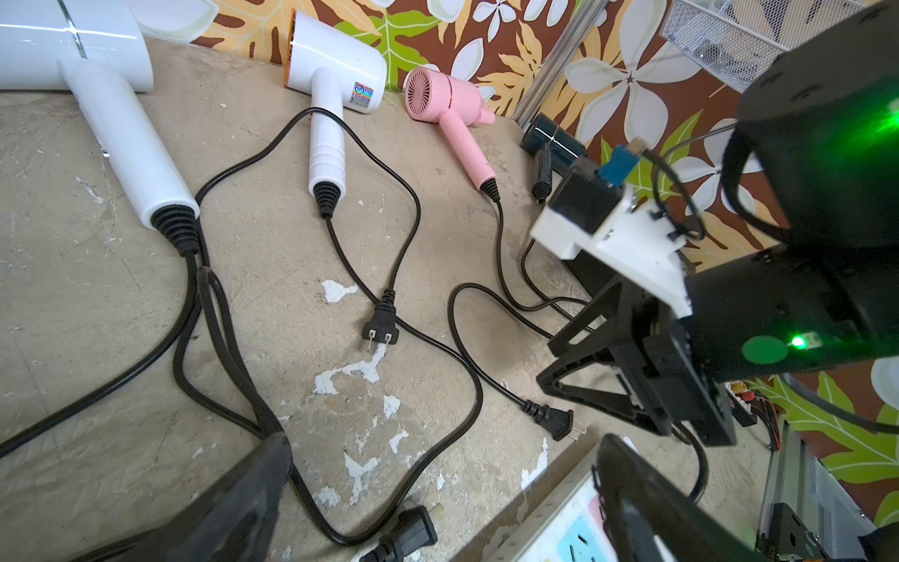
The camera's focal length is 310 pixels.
(1) can u tell if the small black plug at (379, 330) is left or right of gripper
Solution: Left
(2) Can you tell how far the small black plug at (379, 330) is from the camera? Roughly is fine.
Solution: 24 centimetres
